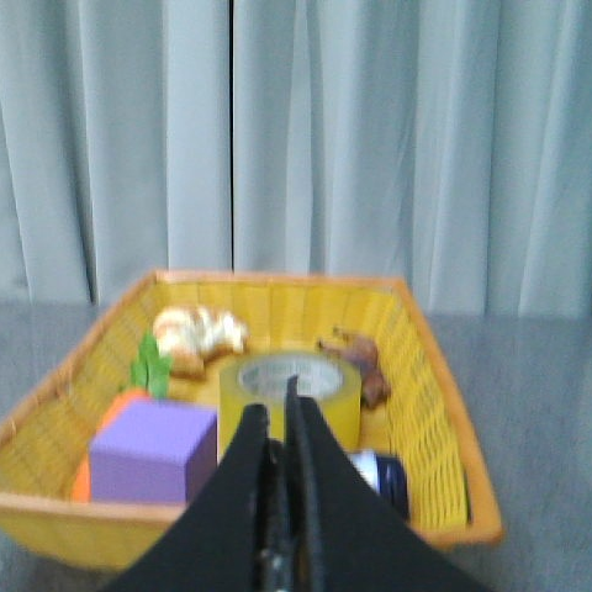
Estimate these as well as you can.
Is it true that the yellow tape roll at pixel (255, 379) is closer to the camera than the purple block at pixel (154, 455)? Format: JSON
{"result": "no"}

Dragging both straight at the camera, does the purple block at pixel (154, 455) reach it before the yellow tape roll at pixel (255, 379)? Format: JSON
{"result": "yes"}

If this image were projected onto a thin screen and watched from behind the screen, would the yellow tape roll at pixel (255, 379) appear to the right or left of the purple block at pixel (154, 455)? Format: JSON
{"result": "left"}

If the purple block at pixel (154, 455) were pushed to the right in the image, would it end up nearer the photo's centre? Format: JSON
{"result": "yes"}

